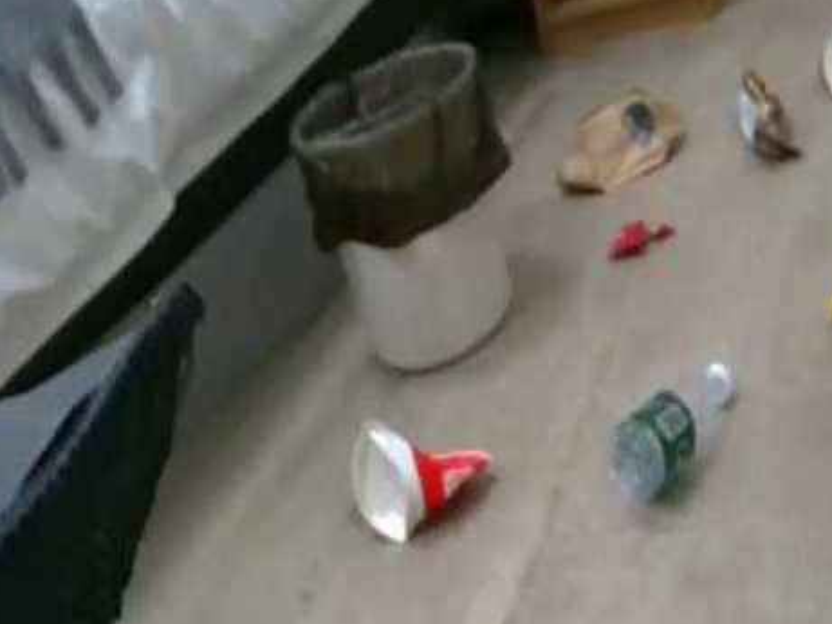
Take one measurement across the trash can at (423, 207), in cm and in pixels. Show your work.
Real span ≈ 21.8 cm
Endpoints: (317, 243), (490, 185)
Span in the image = sqrt((490 - 317)^2 + (243 - 185)^2) = 182 px
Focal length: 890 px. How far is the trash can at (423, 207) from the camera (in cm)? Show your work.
Distance = focal length * real span / span in the image = 890 * 21.8 / 182 = 106.6 cm
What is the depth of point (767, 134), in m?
1.272
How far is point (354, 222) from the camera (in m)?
1.068
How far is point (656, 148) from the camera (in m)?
1.396
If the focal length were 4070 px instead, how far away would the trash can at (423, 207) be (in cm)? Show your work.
Distance = focal length * real span / span in the image = 4070 * 21.8 / 182 = 487.5 cm
